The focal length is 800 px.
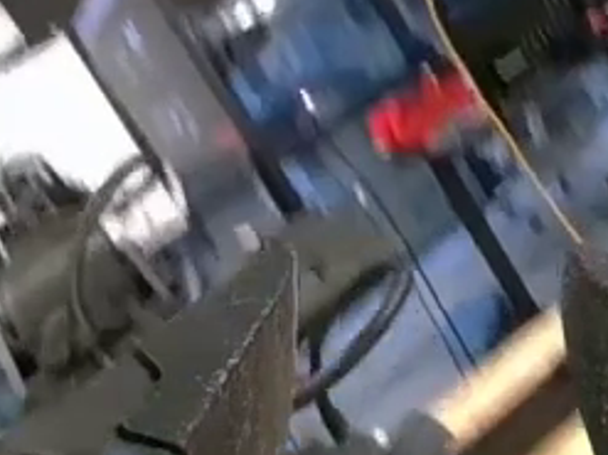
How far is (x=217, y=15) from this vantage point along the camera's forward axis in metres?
3.44

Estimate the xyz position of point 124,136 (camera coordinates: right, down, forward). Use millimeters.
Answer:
(-708, -369, 3197)

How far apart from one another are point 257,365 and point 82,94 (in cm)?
324.1

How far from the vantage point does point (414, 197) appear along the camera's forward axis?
3699mm

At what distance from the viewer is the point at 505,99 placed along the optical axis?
233.2 centimetres

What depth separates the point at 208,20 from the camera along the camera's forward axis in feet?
11.26

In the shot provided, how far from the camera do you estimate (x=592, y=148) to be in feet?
11.85

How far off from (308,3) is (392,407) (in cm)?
178.6

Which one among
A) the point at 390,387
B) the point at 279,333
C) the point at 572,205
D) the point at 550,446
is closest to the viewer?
the point at 279,333

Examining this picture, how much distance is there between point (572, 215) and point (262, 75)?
4.915ft

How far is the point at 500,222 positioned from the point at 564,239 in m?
0.40

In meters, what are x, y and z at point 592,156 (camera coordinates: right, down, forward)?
(1.325, -0.328, 3.563)

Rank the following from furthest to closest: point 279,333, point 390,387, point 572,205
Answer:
point 572,205
point 390,387
point 279,333

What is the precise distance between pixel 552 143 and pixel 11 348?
135.32 inches

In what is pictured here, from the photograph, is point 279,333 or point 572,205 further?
point 572,205

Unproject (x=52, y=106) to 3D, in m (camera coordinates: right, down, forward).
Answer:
(-0.973, -0.477, 3.136)

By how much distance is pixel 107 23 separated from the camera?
1190 millimetres

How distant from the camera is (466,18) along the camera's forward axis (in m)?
2.28

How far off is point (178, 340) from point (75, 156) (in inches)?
126.63

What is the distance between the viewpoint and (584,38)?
7.763 ft

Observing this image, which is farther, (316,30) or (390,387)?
(316,30)

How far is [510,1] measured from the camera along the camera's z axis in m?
2.30
